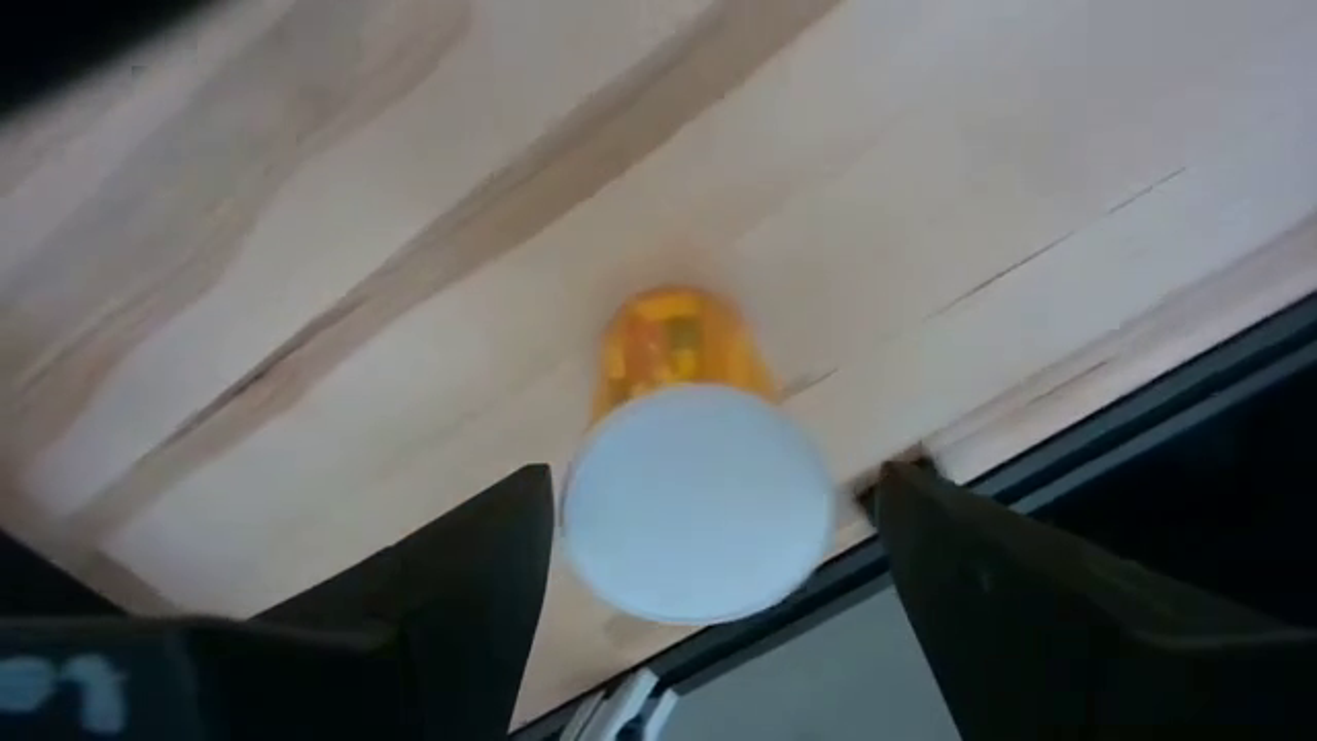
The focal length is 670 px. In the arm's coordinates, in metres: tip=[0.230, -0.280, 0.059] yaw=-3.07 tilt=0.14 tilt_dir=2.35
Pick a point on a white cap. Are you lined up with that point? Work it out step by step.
White cap: pixel (702, 497)
Going straight down, the gripper lands at: (723, 488)
Offset right in the image ≈ -0.003 m
Offset up in the image ≈ -0.002 m
Image right, in the arm's axes = (cos(yaw), sin(yaw)) = (cos(-3.07), sin(-3.07)) = (-0.997, -0.072)
Image up, in the arm's axes = (-sin(yaw), cos(yaw)) = (0.072, -0.997)
Move = offset right × image right + offset up × image up = -0.003 × (-0.997, -0.072) + (-0.002) × (0.072, -0.997) = (0.003, 0.002) m
Target = tip + move = (0.230, -0.280) + (0.003, 0.002) = (0.233, -0.278) m
Length of the move = √(0.003² + 0.002²) = 0.004 m
Lined up (within 0.02 m)? 0.004 < 0.02, so yes
